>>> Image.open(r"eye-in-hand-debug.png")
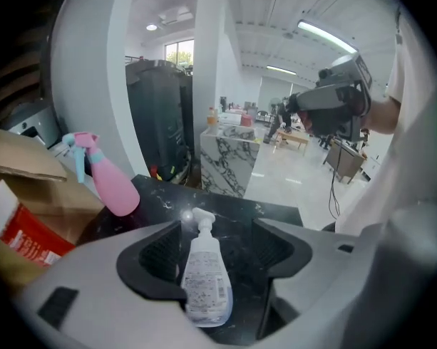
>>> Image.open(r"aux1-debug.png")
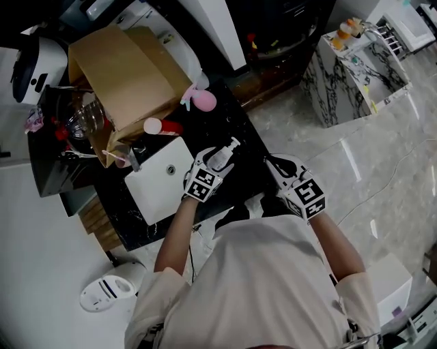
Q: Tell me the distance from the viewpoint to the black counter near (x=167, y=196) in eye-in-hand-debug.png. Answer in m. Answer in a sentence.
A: Judging by eye, the black counter near (x=167, y=196) in eye-in-hand-debug.png is 0.259 m from the camera.
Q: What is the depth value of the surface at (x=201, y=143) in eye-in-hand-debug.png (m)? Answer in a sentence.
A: The distance between the camera and the surface at (x=201, y=143) in eye-in-hand-debug.png comes out to 0.836 m.
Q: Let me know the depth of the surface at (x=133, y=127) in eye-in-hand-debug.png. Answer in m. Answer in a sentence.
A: Looking through the camera, the surface at (x=133, y=127) in eye-in-hand-debug.png is about 0.427 m away.
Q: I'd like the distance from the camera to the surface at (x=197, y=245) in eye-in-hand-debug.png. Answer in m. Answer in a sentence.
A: The surface at (x=197, y=245) in eye-in-hand-debug.png lies at roughly 0.139 m from the camera.
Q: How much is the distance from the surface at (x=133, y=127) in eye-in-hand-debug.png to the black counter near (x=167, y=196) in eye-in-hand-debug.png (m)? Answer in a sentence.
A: As the crow flies, the surface at (x=133, y=127) in eye-in-hand-debug.png to the black counter near (x=167, y=196) in eye-in-hand-debug.png is 0.454 m.
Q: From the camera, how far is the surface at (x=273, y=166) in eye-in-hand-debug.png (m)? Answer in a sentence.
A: Seen from the camera, the surface at (x=273, y=166) in eye-in-hand-debug.png lies at a depth of 2.257 m.
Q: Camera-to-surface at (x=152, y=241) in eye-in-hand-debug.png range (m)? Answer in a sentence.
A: Seen from the camera, the surface at (x=152, y=241) in eye-in-hand-debug.png lies at a depth of 0.054 m.
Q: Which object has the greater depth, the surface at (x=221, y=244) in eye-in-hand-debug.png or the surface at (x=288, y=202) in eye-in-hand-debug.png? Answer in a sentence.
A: Of the surface at (x=221, y=244) in eye-in-hand-debug.png and the surface at (x=288, y=202) in eye-in-hand-debug.png, the more distant from the viewpoint is the surface at (x=288, y=202) in eye-in-hand-debug.png.
